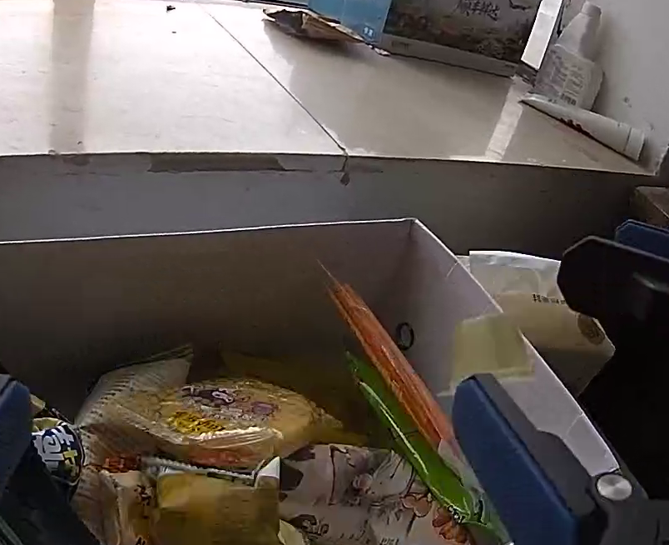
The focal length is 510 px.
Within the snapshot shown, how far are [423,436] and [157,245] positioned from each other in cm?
17.0

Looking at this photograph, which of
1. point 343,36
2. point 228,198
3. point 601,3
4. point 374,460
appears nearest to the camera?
point 374,460

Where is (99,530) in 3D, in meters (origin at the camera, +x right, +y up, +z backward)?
(-0.093, -0.111, -0.178)

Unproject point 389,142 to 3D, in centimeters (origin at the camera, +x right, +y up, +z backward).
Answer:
(4.7, 10.5, -40.7)

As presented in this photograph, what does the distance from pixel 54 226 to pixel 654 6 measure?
2.659ft

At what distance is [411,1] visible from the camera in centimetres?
62.6

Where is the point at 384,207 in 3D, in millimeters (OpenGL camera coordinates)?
(41, 51, -412)

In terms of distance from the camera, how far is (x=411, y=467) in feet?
0.853

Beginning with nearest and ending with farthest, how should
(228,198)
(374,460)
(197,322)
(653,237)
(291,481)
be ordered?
(653,237)
(291,481)
(374,460)
(197,322)
(228,198)

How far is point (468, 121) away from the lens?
1.721ft

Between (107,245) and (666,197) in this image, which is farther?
(666,197)

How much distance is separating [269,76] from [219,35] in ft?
0.439

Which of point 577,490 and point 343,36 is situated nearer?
point 577,490

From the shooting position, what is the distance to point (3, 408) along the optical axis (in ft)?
0.286

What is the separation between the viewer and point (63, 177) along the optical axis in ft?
0.891

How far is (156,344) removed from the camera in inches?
11.50

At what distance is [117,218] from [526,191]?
1.265ft

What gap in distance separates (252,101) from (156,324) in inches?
8.29

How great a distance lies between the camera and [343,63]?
0.566 metres

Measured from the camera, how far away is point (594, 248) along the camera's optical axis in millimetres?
119

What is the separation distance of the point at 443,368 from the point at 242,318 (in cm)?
13.4

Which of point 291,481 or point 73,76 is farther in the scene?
point 73,76

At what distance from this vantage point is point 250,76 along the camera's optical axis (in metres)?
0.446
